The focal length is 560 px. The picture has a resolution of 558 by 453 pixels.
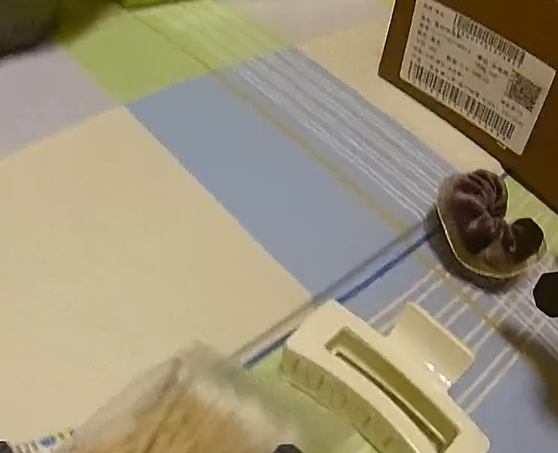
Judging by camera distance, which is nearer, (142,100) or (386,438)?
(386,438)

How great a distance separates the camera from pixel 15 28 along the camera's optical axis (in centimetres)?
32.2

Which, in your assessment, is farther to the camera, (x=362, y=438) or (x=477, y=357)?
(x=477, y=357)

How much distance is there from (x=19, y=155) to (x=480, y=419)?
262 mm

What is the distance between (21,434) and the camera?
0.17 meters

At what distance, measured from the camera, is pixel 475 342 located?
0.810 ft

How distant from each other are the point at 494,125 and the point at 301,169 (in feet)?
0.45

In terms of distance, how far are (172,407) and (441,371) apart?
10.5 cm

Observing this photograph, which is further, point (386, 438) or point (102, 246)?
point (102, 246)

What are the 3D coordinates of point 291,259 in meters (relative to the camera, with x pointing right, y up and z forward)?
(0.006, -0.015, 0.256)

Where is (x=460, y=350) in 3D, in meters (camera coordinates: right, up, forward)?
(0.070, -0.043, 0.198)

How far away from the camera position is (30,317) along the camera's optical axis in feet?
0.69

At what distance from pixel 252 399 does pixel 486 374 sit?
0.402 ft

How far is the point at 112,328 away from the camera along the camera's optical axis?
21.4 cm

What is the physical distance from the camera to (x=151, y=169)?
0.28 m

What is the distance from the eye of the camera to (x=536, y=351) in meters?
0.25

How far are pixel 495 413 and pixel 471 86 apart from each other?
0.20 metres

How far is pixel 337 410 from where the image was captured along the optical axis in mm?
204

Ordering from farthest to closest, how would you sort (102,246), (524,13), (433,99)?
1. (433,99)
2. (524,13)
3. (102,246)

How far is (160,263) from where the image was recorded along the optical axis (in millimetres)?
241

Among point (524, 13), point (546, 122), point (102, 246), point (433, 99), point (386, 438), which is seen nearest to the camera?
point (386, 438)

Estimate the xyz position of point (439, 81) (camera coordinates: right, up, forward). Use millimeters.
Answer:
(110, 98, 353)

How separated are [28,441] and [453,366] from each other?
0.16 meters
